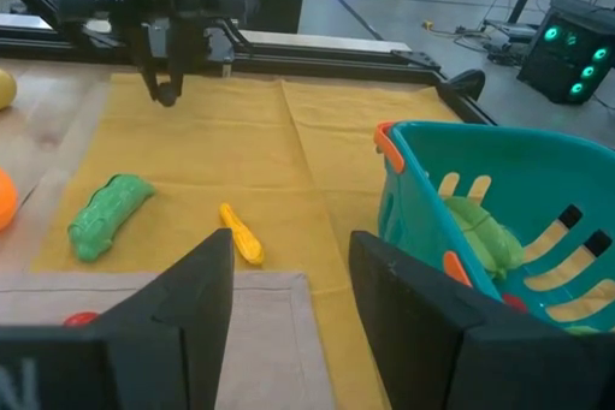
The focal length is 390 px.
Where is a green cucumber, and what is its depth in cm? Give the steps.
Location: (108, 213)
Edge pixels: (88, 200), (120, 226)
Apparent size = sqrt((120 - 88)^2 + (226 - 200)^2) = 41 px
True size ≈ 3.0 cm
Distance = focal length * true size / apparent size = 390 * 3.0 / 41 = 28.5 cm
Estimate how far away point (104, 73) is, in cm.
51.3
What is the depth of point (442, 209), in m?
0.196
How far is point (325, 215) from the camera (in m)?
0.334
